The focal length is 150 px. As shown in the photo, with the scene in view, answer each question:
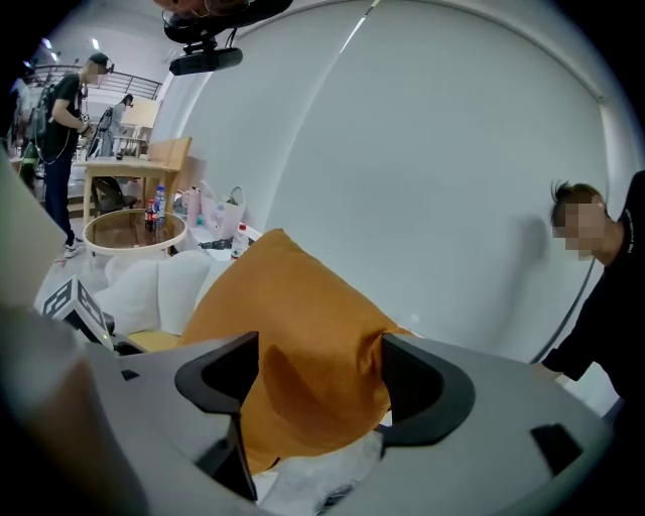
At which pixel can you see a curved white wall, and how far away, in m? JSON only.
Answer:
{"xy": [424, 151], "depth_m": 0.426}

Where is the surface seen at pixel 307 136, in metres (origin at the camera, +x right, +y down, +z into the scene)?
(-0.062, -0.548, 0.580)

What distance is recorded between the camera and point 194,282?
47.1 cm

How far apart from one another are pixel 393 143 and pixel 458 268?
52.7 centimetres

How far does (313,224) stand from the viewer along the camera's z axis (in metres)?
0.65

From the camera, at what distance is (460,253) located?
444 mm

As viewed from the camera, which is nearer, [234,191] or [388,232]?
[388,232]

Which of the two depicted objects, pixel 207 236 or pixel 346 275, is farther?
pixel 207 236

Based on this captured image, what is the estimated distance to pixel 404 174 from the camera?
475 mm

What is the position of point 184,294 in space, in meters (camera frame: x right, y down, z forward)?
(-0.508, 0.138, 0.445)

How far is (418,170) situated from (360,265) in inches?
16.74

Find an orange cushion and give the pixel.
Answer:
(293, 324)

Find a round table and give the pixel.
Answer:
(136,231)

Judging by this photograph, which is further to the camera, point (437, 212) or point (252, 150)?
point (252, 150)

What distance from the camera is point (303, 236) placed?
0.68 m

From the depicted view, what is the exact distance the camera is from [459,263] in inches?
17.73

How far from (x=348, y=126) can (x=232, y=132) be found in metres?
0.86

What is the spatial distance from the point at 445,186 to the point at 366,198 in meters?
0.30

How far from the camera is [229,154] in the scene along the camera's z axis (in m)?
0.84

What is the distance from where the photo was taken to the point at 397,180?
489 millimetres
